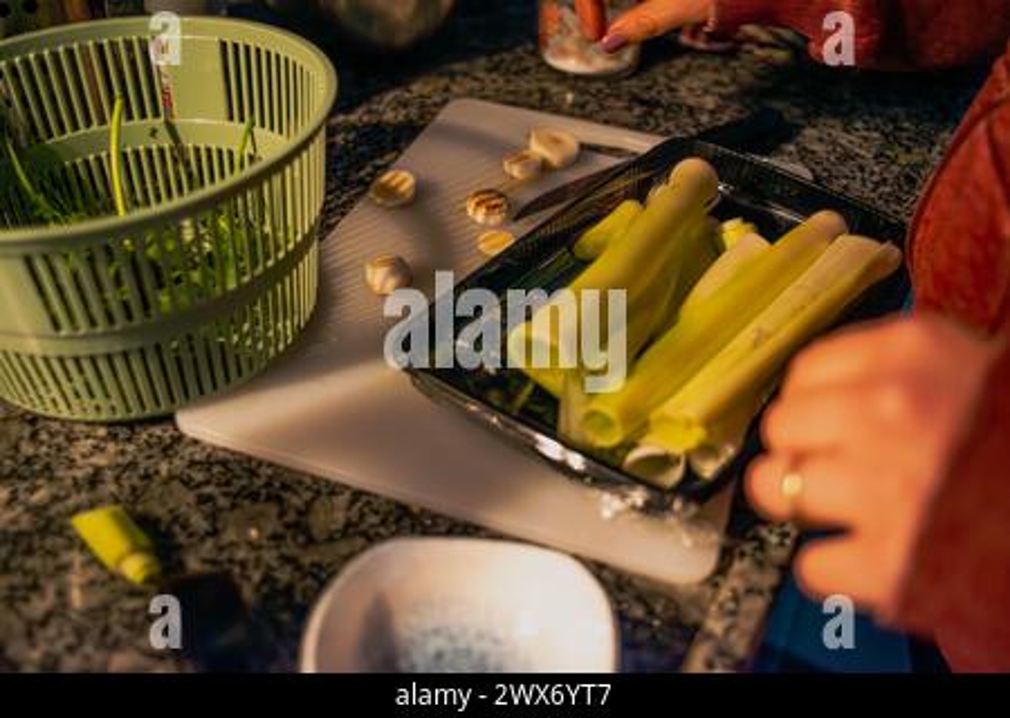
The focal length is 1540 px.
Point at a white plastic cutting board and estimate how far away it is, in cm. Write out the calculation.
Location: (384, 404)
Edges: (357, 207), (515, 535)
Apparent size = √((515 - 357)² + (535 - 207)²) = 364 px
Actual size ≈ 18.5 cm
Depth = focal length × actual size / apparent size = 1540 × 18.5 / 364 = 78.3 cm
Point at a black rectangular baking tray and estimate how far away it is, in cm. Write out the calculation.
Location: (559, 265)
Edges: (461, 409), (815, 185)
Apparent size = √((815 - 461)² + (409 - 185)²) = 419 px
Actual size ≈ 23.4 cm
Depth = focal length × actual size / apparent size = 1540 × 23.4 / 419 = 86.0 cm
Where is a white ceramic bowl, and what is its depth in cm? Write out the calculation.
Location: (461, 611)
Edges: (310, 615), (611, 611)
Apparent size = √((611 - 310)² + (615 - 611)²) = 301 px
Actual size ≈ 13.2 cm
Depth = focal length × actual size / apparent size = 1540 × 13.2 / 301 = 67.5 cm
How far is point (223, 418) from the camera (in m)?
0.776
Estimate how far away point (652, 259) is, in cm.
81.3
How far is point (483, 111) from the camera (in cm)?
103.4
